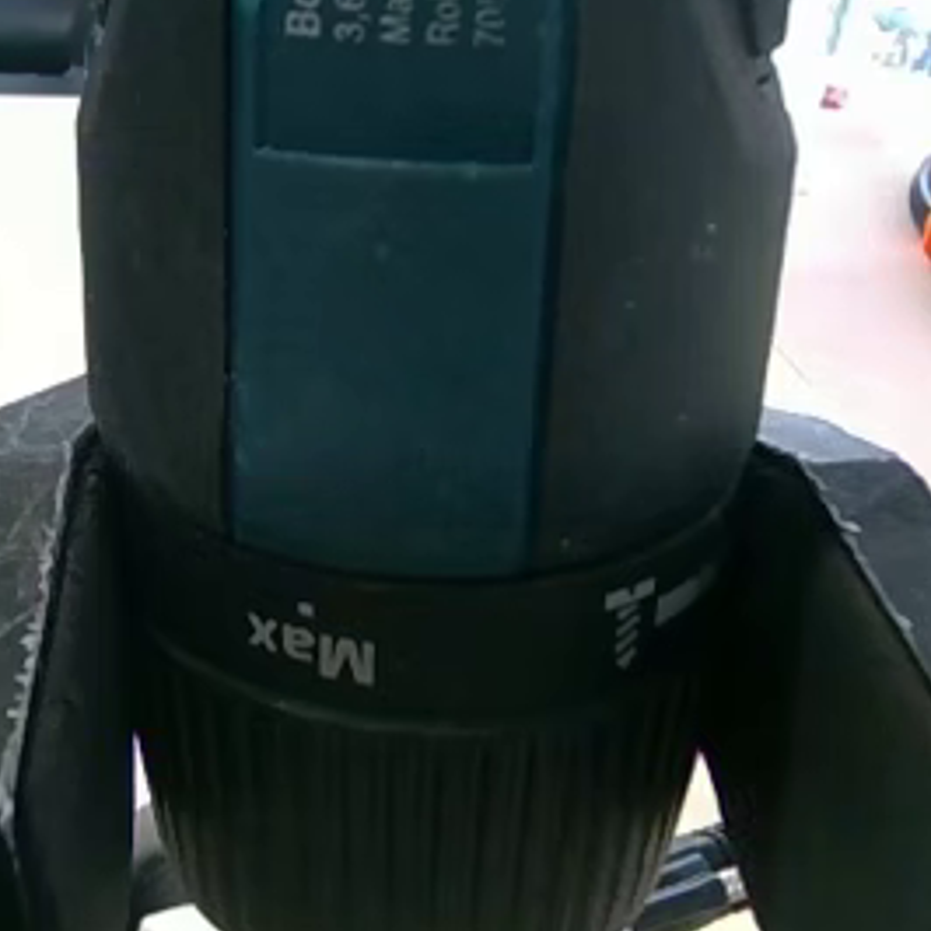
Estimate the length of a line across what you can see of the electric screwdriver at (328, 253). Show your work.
Actual span ≈ 3.6 cm
Edges: (85, 253), (778, 253)
Span in pixels = 778 - 85 = 693 px
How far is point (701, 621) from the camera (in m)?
0.078
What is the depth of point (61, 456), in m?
0.075
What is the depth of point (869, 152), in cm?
73.3
